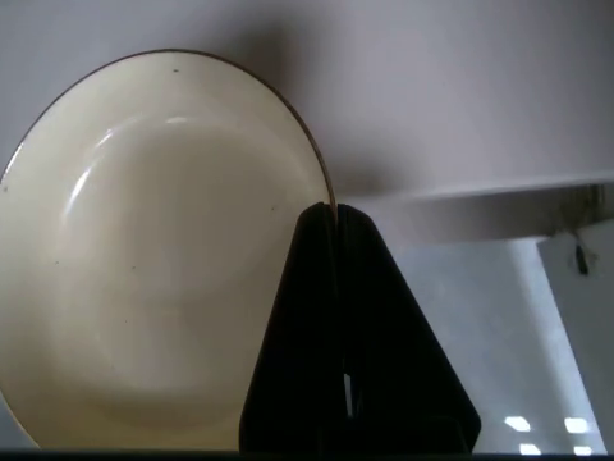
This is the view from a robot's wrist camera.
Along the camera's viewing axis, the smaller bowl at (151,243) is 17.8cm out.
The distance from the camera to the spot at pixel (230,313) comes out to 17.2cm.
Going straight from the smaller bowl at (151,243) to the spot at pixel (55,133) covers 6.0cm.
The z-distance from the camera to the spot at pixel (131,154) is 17.8cm.
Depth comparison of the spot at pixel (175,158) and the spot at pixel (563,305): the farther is the spot at pixel (563,305).
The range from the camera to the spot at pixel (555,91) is 18.2cm.
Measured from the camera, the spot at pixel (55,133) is 17.2cm away.
